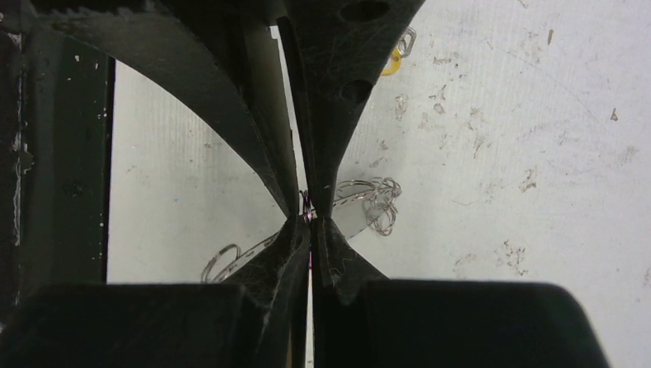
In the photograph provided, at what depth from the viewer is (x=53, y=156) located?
269 millimetres

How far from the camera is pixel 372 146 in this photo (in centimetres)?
29.7

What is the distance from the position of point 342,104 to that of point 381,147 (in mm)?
212

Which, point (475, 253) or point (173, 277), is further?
point (475, 253)

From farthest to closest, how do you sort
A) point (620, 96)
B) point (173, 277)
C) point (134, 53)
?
point (620, 96) → point (173, 277) → point (134, 53)

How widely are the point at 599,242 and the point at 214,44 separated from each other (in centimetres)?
39.0

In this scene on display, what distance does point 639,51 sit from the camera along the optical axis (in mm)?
311

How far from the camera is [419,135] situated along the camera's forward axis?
300mm

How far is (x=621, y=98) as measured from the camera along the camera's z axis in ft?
1.034

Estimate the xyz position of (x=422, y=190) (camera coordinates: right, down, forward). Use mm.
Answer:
(82, 6, 307)

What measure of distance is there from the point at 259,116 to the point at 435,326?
75 millimetres

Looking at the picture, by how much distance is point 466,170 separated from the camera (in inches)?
12.16

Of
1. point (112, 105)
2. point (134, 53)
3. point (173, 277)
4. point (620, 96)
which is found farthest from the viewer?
point (620, 96)

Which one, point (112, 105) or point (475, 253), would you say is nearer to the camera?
point (112, 105)

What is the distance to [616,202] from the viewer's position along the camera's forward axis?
0.329 meters

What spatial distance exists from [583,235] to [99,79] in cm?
43.4

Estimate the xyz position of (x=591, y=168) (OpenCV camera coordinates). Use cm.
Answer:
(23.8, -1.4, 32.2)

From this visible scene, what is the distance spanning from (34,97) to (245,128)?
26.3cm

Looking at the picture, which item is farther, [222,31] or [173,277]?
[173,277]

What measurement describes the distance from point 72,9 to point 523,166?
338 mm

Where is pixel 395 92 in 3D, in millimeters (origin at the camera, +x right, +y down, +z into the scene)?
(57, -75, 293)

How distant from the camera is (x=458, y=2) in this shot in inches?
11.34

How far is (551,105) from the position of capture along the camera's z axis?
0.309 m
